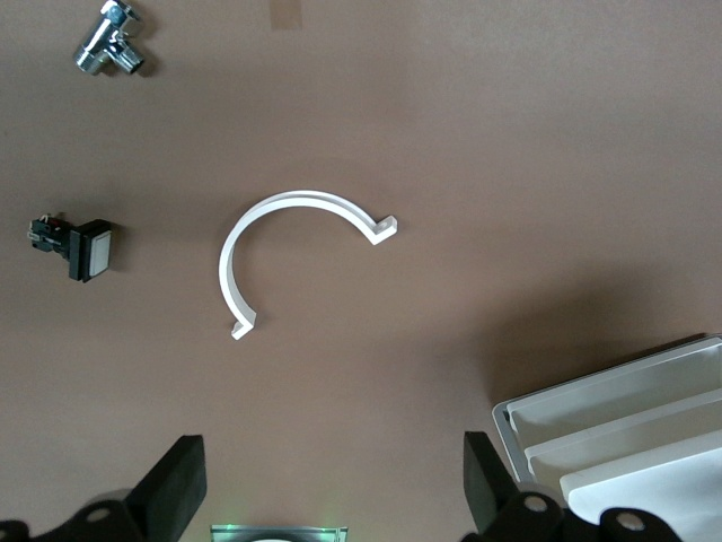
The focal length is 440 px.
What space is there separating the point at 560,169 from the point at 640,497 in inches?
11.76

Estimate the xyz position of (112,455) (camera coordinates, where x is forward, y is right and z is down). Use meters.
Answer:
(0.536, -0.312, 0.222)

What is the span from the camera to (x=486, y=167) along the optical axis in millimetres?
392

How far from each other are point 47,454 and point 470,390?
519 millimetres

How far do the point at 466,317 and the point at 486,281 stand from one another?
46mm

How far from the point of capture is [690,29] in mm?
348

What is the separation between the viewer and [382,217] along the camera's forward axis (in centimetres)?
40.9

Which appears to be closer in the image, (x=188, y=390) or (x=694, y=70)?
(x=694, y=70)

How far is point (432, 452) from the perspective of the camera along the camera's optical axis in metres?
0.56

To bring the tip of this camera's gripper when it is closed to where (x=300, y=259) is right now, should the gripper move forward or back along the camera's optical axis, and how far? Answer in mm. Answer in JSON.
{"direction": "forward", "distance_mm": 261}

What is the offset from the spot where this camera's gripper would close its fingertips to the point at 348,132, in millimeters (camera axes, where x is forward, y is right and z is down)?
(207, -4, -184)

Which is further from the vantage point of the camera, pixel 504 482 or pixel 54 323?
pixel 54 323

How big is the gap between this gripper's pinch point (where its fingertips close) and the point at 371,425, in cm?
39.0

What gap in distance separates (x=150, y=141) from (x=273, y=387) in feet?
0.94

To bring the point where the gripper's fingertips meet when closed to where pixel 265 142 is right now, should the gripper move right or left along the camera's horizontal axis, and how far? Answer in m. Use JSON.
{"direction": "left", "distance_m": 0.074}

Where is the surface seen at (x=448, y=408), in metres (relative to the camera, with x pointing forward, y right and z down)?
(0.528, 0.101, 0.160)

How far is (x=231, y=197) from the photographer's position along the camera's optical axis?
0.39 metres

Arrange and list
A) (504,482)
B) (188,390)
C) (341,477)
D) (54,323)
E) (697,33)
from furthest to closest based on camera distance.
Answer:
(341,477) > (188,390) > (54,323) > (697,33) > (504,482)

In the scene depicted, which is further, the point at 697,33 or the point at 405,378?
the point at 405,378

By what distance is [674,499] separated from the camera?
380mm

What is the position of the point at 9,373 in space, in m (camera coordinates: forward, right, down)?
(0.469, -0.384, 0.105)

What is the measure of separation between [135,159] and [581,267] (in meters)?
0.43

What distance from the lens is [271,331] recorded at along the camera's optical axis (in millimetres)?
463

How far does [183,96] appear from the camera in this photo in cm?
35.1

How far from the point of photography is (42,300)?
431 millimetres

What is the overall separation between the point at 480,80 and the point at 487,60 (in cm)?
1.6

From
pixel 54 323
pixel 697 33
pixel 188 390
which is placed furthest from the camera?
pixel 188 390
